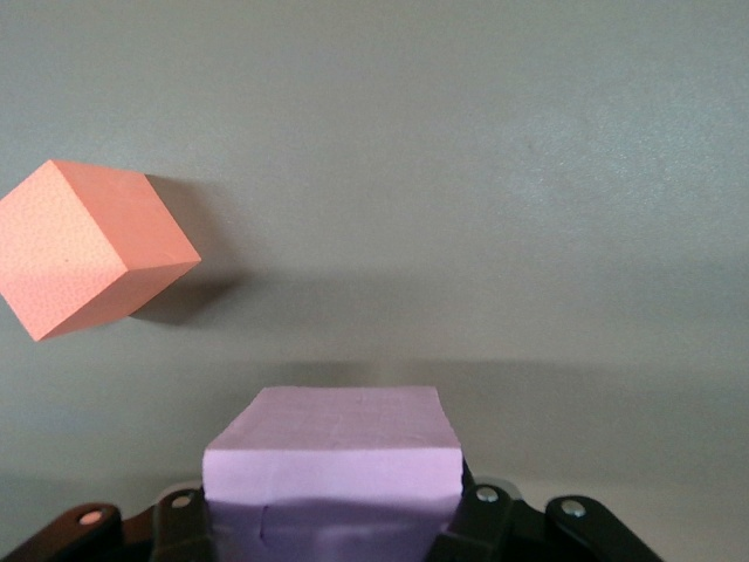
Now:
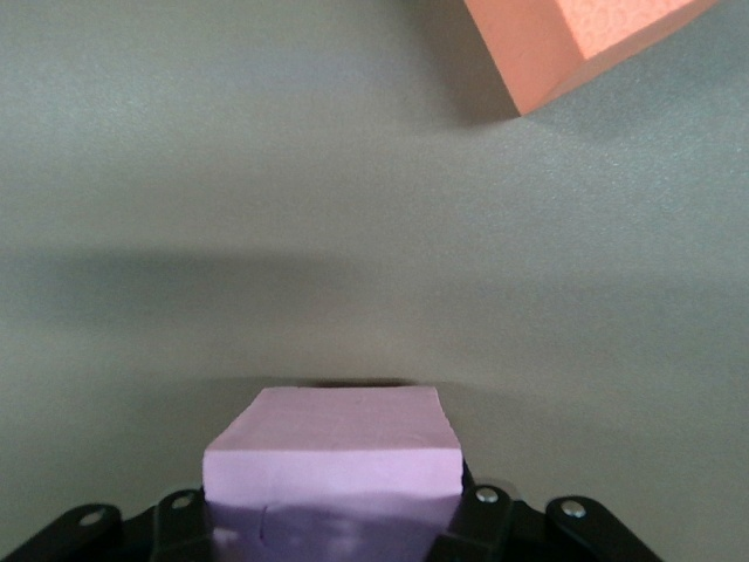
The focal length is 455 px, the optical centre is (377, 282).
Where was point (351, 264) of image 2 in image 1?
[46, 412]
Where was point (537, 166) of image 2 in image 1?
[139, 347]
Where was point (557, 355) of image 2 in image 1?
[175, 463]
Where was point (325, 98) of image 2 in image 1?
[15, 315]
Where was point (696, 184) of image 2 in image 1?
[235, 351]
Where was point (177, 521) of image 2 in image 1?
on the gripper
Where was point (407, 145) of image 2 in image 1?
[63, 340]
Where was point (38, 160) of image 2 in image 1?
out of view
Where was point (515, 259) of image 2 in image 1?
[138, 404]
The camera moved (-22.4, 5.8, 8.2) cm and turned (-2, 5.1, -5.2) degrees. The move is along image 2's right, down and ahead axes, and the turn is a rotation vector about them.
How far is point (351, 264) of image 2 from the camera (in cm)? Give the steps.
Same point in image 1: (46, 412)
Lens distortion: small
Without the rotation = (46, 412) rotated by (2, -5.1, 5.2) degrees = (-28, 370)
Shift in x = -28 − 351 = -379 px
Pixels from centre = -28 − 377 = -405 px
Depth = (focal length × move right − pixels from centre × move ahead) ÷ shift = (455 × (-22.4) − (-405) × 8.2) ÷ (-379) = (-10192 − (-3321)) ÷ (-379) = -6871 ÷ (-379) = 18.1 cm
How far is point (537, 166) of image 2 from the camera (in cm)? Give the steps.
Same point in image 1: (139, 347)
Lens distortion: small
Without the rotation = (139, 347) rotated by (2, -5.1, 5.2) degrees = (81, 309)
Shift in x = 81 − 537 = -456 px
Pixels from centre = 81 − 377 = -296 px
Depth = (focal length × move right − pixels from centre × move ahead) ÷ shift = (455 × (-22.4) − (-296) × 8.2) ÷ (-456) = (-10192 − (-2427.2)) ÷ (-456) = -7764.8 ÷ (-456) = 17.0 cm
